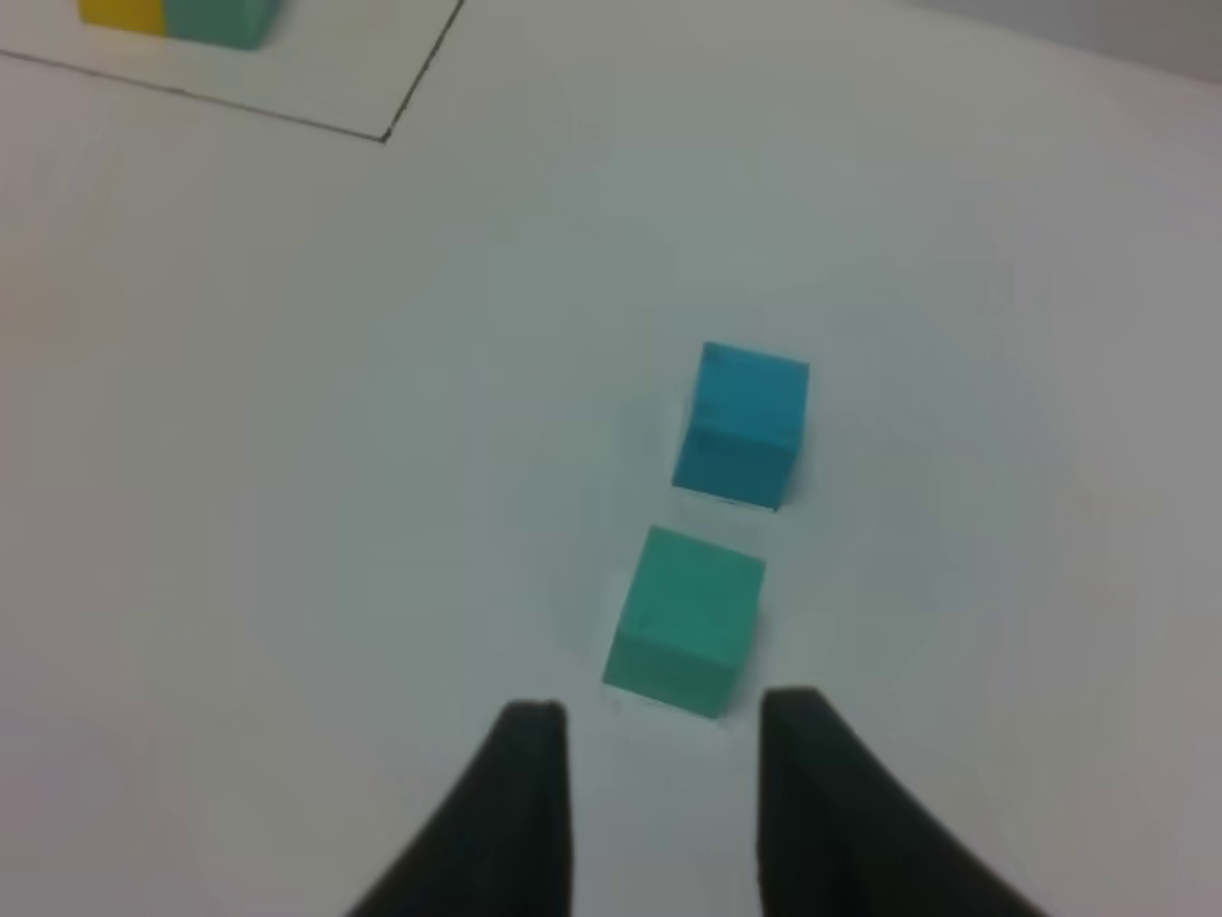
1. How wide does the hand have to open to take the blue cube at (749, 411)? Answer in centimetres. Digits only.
4.0
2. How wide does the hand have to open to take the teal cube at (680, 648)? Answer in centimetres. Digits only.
4.0
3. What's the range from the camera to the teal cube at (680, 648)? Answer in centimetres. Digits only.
35.3
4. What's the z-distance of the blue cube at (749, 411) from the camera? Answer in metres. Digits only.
0.409
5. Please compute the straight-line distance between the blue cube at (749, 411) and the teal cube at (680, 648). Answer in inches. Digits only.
3.9
